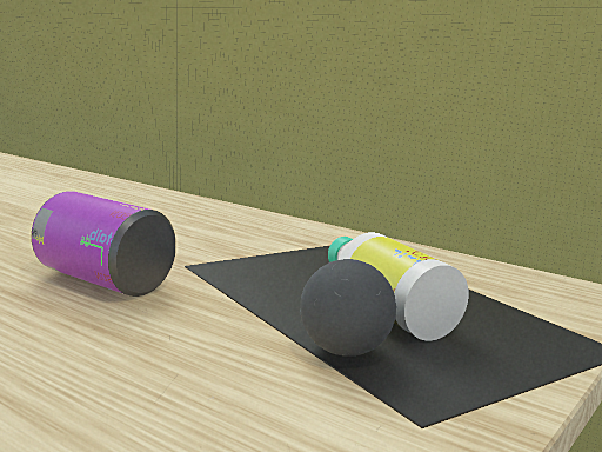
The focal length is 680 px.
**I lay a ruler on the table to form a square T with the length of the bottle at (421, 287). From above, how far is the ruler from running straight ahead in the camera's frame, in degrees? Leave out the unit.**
63

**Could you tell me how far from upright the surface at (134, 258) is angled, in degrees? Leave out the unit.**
0

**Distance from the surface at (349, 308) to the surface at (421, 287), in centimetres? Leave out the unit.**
7.5

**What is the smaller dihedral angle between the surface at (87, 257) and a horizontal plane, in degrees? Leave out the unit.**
89

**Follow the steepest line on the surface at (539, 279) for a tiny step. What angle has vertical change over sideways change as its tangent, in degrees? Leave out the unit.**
0

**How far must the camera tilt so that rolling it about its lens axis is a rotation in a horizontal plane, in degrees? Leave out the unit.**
76

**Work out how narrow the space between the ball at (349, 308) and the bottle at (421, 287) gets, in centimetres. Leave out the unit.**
1.0

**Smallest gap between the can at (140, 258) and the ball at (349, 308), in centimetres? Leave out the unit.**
15.4

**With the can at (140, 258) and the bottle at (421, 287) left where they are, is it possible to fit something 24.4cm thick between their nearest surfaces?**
nope

